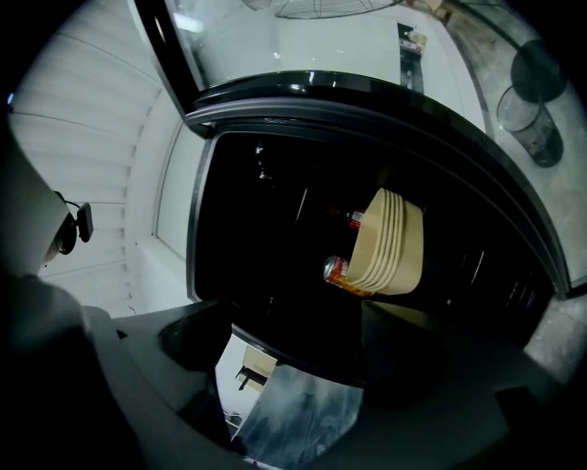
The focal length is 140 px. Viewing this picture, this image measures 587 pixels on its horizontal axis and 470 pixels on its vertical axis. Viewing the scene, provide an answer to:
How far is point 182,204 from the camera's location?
1.051 meters

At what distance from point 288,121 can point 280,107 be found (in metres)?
0.046

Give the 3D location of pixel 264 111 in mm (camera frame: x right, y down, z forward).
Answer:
(-32, -128, 116)

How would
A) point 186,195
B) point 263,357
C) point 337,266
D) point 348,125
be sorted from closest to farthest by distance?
1. point 348,125
2. point 337,266
3. point 263,357
4. point 186,195

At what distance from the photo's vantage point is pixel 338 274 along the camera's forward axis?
0.274 metres

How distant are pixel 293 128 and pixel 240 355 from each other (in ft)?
3.925

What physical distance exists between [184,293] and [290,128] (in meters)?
1.216

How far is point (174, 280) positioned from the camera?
2.804ft

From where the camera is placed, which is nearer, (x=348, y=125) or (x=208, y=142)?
(x=348, y=125)

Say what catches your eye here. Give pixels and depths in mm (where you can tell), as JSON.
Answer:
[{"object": "can", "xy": [337, 269], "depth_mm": 276}, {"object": "container", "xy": [392, 242]}]

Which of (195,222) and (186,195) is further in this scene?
(186,195)

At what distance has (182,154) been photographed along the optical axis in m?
1.028

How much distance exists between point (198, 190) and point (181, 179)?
4.299 feet

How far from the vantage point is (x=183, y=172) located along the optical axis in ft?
3.372

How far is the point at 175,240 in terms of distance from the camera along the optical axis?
1.114m

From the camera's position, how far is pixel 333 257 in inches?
11.33

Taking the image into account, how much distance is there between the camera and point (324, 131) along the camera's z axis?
0.473 feet

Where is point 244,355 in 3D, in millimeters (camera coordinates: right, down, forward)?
(-332, 801, 702)
